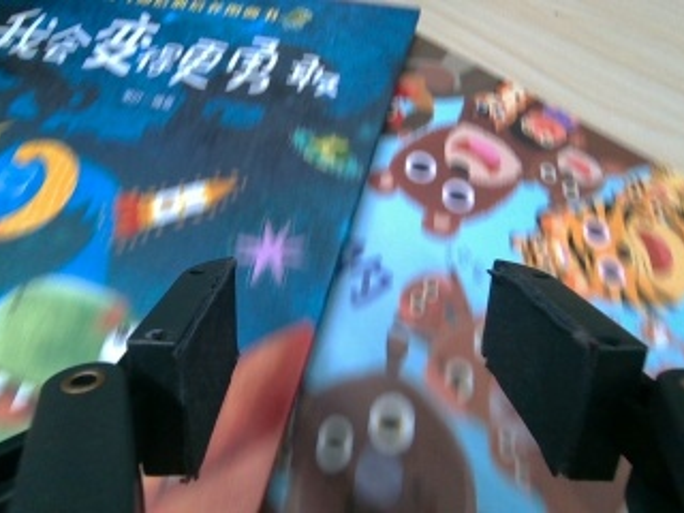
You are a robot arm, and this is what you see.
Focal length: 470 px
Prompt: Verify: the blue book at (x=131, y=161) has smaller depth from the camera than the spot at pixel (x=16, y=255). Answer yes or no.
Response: no

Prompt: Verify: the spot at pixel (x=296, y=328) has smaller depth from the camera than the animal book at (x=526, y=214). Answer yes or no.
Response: yes

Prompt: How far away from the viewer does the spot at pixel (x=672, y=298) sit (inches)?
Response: 5.7 inches

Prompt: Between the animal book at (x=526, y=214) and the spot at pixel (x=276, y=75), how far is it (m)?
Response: 0.113 metres

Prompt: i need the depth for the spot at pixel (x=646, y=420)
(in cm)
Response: 6.5 centimetres

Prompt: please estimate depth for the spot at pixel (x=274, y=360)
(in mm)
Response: 126 millimetres

